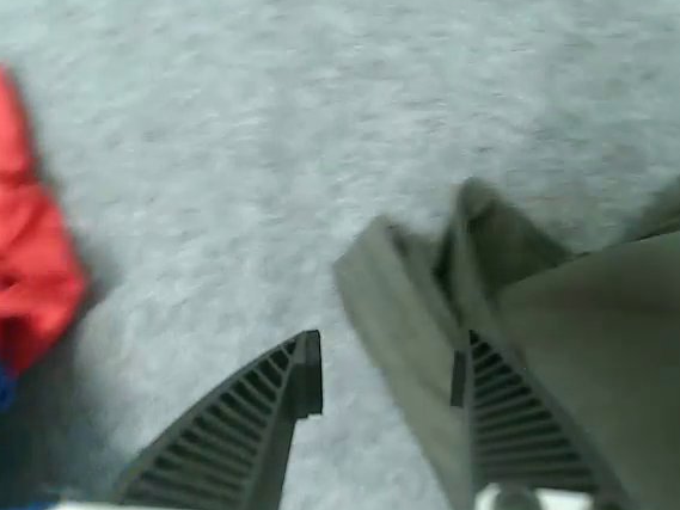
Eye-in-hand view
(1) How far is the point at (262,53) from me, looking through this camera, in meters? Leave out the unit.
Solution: 0.292
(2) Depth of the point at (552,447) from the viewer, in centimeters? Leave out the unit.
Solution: 9.0
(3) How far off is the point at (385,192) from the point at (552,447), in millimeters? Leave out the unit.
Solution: 184
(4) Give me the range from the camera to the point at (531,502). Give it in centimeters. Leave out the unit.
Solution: 7.5
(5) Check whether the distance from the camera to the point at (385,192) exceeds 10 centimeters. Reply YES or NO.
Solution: YES
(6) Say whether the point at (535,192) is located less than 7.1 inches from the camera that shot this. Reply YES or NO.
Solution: NO
